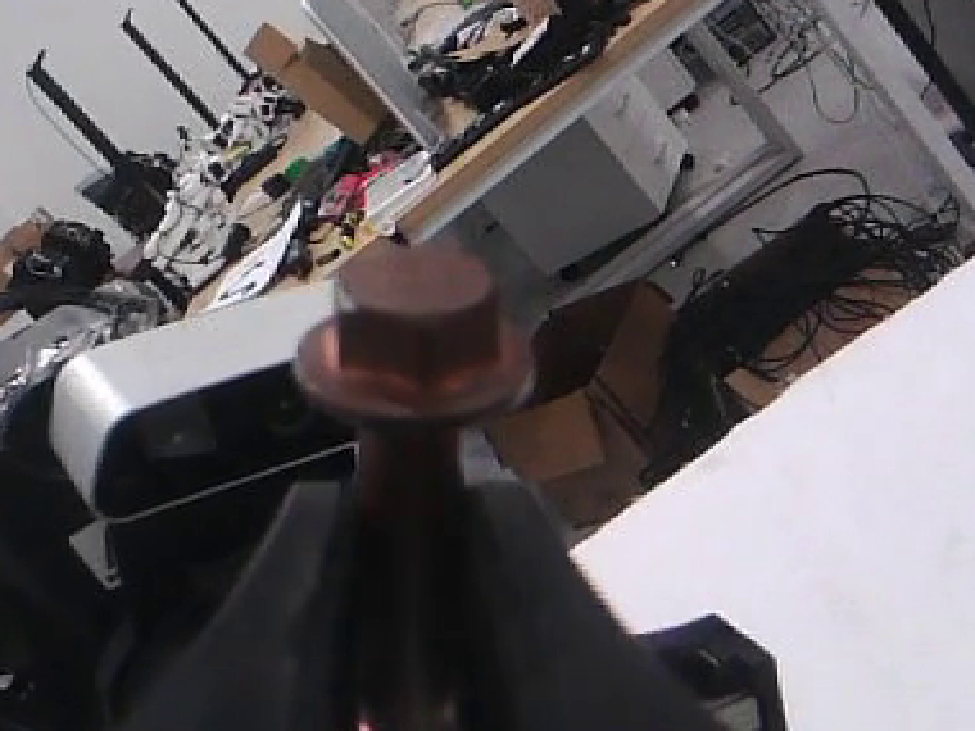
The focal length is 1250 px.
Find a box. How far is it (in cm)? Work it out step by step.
Position in the image: (309, 70)
Opposite edges: (259, 28), (379, 124)
Size in the image = sqrt((379 - 259)**2 + (124 - 28)**2) = 154 px
Actual size ~ 28.2 cm
Depth = focal length * actual size / size in the image = 1250 * 28.2 / 154 = 228.9 cm
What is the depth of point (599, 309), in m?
2.37
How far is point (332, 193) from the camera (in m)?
2.21
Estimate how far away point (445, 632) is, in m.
0.11
